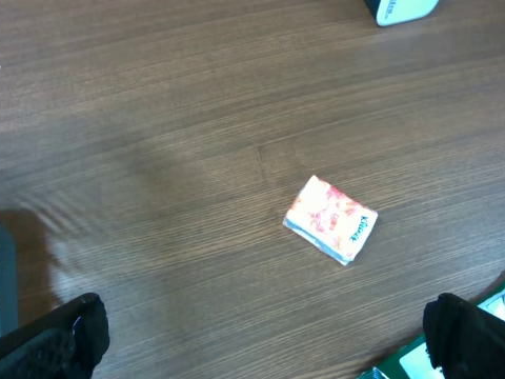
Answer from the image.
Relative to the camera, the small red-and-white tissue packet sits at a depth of 12.4 in.
